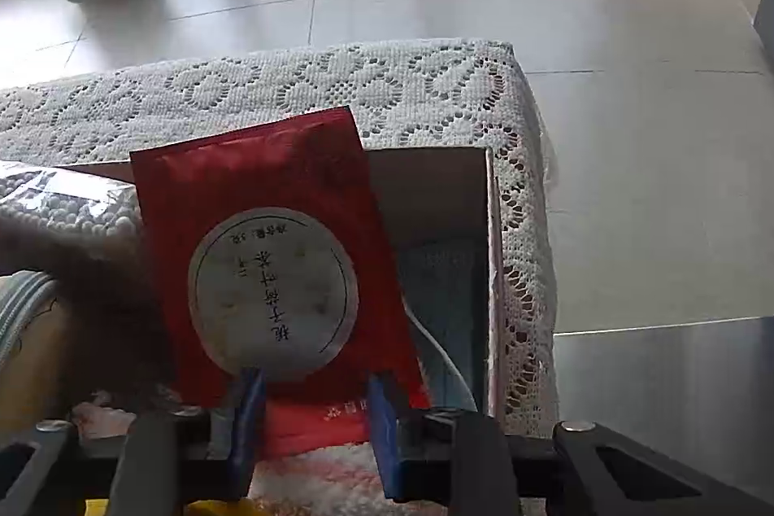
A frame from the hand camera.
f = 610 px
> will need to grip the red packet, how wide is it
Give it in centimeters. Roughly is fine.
7
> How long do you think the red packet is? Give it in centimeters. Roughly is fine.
9
